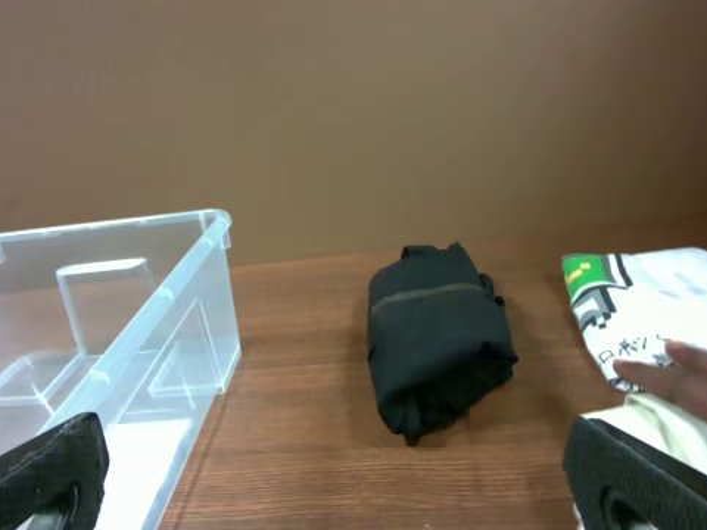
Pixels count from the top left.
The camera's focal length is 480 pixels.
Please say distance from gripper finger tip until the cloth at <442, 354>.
That's about 23 cm.
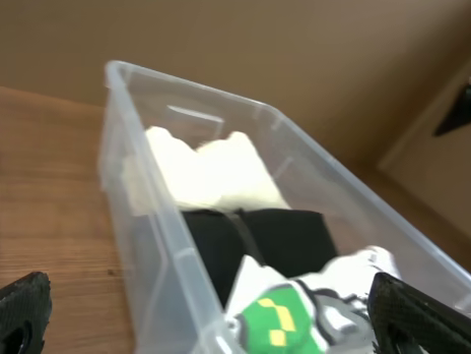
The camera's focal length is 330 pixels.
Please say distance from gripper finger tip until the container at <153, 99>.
That's about 37 cm.
